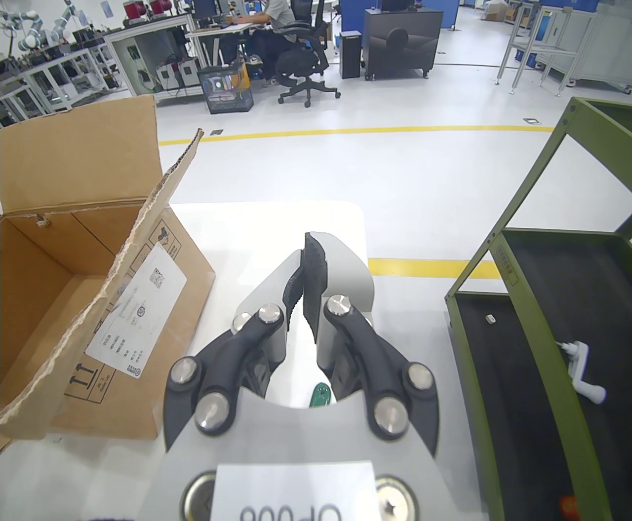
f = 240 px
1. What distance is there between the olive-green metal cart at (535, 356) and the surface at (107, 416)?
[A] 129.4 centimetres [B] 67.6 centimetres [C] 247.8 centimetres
B
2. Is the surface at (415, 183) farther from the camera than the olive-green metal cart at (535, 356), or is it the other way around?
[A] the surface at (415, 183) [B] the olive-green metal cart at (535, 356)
A
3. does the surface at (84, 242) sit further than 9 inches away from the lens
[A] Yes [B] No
A
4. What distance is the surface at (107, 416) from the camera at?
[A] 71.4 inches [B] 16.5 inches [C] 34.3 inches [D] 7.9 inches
D
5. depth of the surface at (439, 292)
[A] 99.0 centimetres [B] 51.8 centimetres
A
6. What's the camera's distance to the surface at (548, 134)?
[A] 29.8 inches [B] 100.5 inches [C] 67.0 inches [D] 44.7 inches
C
